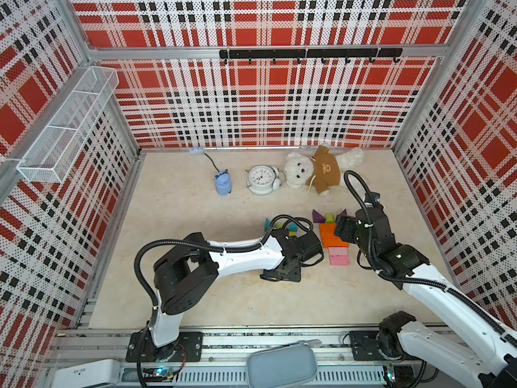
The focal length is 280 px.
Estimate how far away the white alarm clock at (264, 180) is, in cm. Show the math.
Physical span ≈ 13.0 cm
Edges: (247, 180), (280, 180)
Span in pixels = 280 - 247 = 33 px
Distance = focal length · physical span / span in pixels = 280 · 13.0 / 33 = 110.3 cm
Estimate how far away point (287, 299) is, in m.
0.840
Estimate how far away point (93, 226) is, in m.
0.956
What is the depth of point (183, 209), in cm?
104.0
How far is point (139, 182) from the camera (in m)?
1.135
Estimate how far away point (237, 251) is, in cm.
52.8
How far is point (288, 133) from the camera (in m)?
1.251
